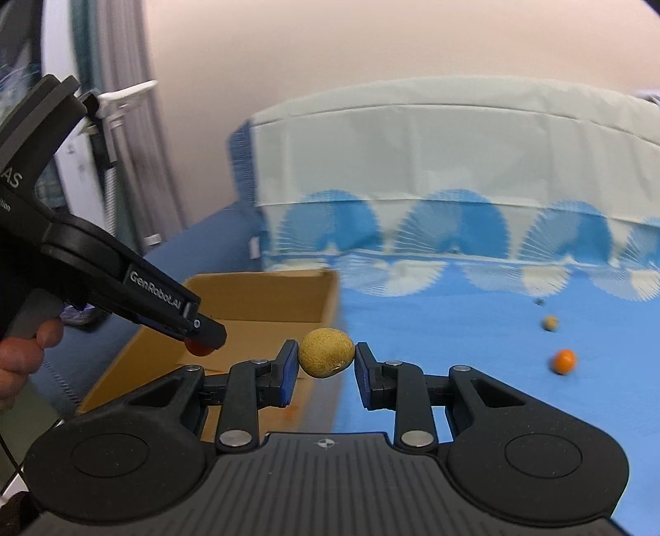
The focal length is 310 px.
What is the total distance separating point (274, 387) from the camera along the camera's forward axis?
0.097 m

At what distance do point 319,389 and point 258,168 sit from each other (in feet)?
2.046

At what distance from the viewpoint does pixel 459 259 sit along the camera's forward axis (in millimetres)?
658

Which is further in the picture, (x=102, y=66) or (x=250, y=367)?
(x=102, y=66)

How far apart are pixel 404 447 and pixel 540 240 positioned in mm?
714

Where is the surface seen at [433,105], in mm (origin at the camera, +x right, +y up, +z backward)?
(234, 375, -576)

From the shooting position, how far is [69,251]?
85 millimetres

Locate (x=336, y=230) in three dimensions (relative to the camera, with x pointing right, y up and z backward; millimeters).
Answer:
(23, 111, -738)

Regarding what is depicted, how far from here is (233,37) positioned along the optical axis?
29.43 inches

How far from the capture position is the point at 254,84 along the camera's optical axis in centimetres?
82.1

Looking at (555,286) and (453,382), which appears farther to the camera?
(555,286)

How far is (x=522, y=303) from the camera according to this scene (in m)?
0.500

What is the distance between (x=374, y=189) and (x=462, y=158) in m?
0.214

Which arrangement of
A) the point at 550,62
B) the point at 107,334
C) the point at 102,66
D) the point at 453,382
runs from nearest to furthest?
the point at 453,382 < the point at 107,334 < the point at 550,62 < the point at 102,66

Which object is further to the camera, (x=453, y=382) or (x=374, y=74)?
(x=374, y=74)

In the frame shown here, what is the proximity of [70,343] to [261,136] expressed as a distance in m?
0.648

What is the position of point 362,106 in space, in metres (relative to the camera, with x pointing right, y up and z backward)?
(0.080, 0.389, -0.629)

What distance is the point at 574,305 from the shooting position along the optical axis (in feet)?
1.489

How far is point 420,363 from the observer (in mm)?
444

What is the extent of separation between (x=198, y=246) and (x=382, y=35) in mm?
728

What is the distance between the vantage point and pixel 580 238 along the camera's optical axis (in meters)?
0.534

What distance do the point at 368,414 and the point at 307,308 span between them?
21.1cm

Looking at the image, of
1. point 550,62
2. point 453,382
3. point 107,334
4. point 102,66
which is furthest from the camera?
point 102,66
